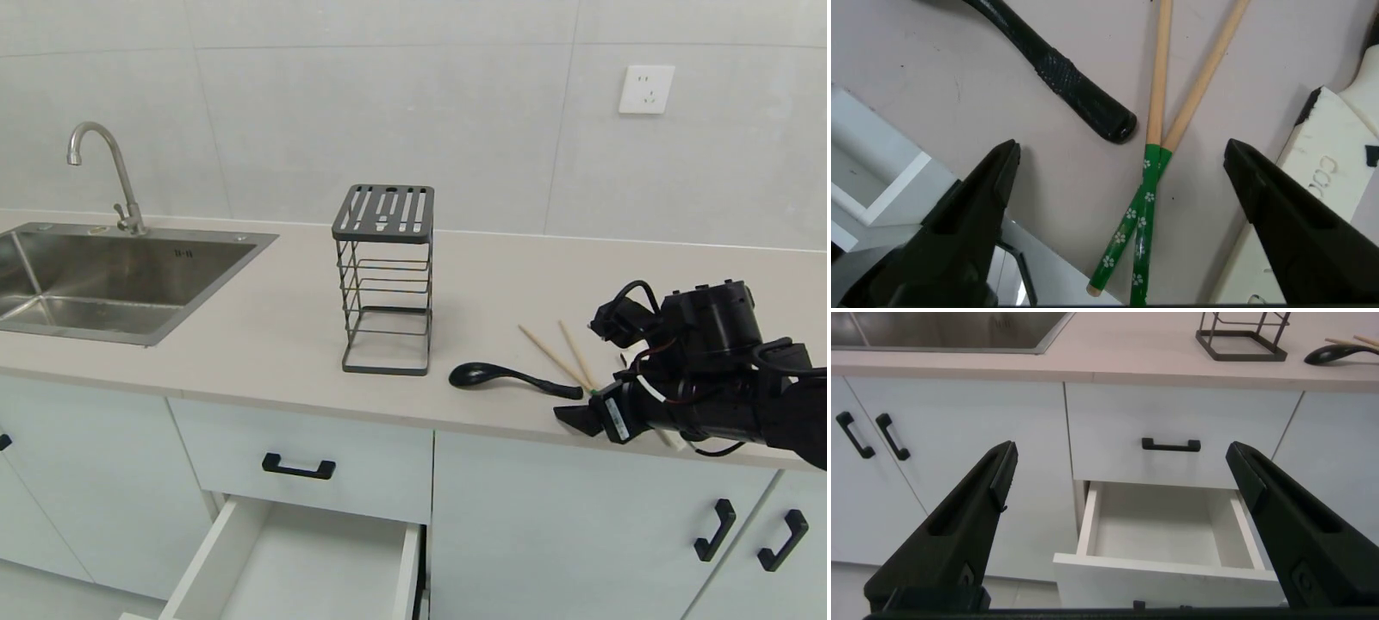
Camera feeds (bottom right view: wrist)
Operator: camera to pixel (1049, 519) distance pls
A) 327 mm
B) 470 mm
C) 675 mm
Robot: C) 675 mm
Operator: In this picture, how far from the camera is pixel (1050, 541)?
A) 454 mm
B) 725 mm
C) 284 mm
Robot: B) 725 mm
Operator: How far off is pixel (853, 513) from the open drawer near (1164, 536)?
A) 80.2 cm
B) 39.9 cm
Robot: A) 80.2 cm
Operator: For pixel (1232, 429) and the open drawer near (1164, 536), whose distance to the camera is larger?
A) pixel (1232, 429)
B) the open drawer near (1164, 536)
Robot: B) the open drawer near (1164, 536)
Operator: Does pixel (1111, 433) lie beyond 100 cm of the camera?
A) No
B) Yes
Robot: A) No
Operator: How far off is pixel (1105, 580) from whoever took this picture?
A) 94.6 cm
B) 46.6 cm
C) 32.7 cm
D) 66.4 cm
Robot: B) 46.6 cm
